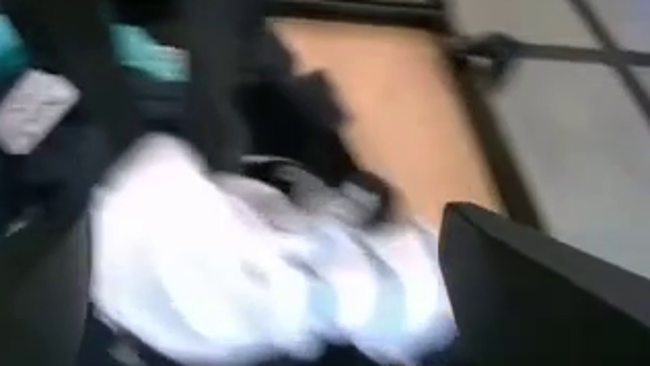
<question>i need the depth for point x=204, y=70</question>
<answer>0.187 m</answer>
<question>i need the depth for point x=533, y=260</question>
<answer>0.091 m</answer>
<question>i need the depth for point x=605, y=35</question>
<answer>2.300 m</answer>
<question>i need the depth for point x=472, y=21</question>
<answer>2.174 m</answer>
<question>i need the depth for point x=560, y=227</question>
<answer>1.753 m</answer>
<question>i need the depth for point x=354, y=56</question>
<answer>0.643 m</answer>
